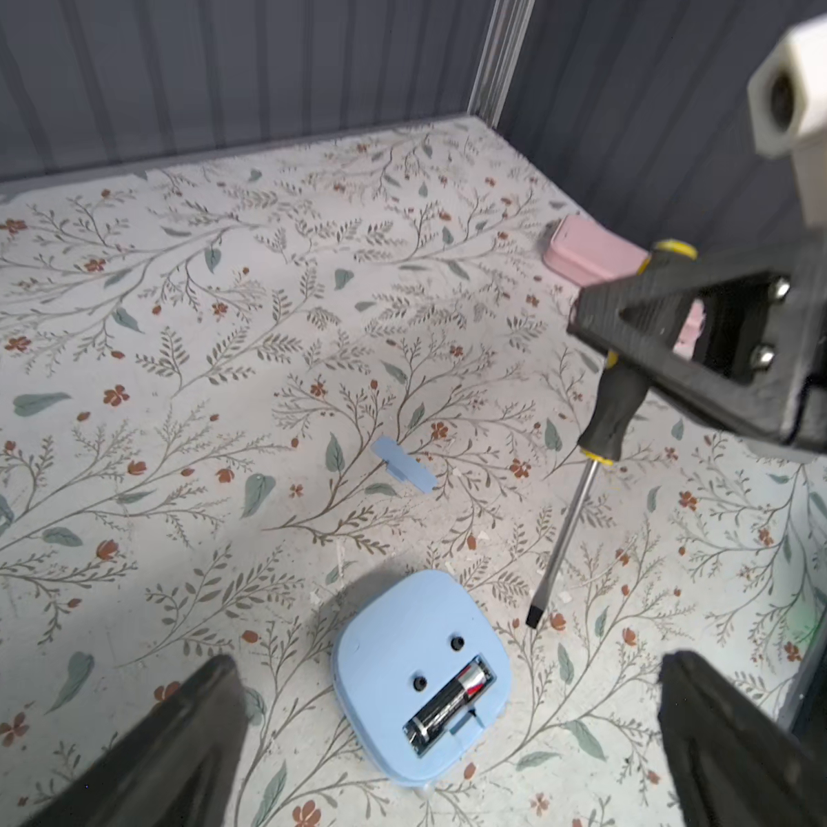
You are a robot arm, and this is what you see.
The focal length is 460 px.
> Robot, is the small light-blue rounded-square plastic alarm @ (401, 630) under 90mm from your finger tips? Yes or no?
no
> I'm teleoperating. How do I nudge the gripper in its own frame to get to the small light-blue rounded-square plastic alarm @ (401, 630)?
left by 25mm; down by 135mm; forward by 122mm
